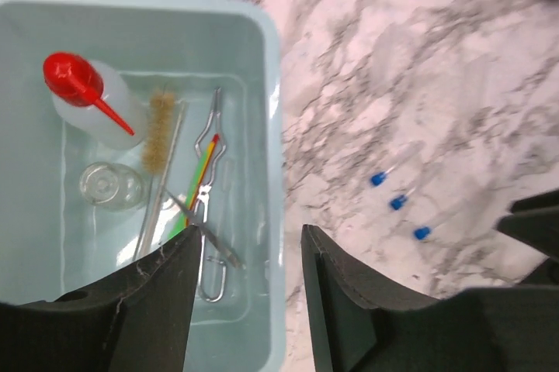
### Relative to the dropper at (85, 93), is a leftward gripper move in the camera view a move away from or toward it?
toward

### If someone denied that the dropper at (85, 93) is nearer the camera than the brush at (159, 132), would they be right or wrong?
wrong

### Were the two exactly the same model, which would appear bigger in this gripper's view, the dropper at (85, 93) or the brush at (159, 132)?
the dropper

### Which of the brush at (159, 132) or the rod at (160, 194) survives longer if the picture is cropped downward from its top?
the rod

